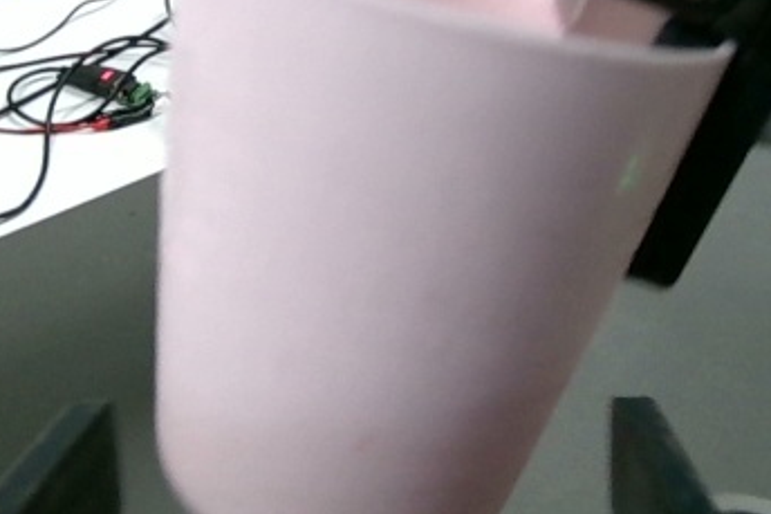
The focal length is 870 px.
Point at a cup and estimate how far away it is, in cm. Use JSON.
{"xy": [417, 173], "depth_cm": 11.7}
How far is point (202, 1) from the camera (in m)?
0.118
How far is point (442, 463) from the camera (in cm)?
14.3
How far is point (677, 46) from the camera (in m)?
0.133
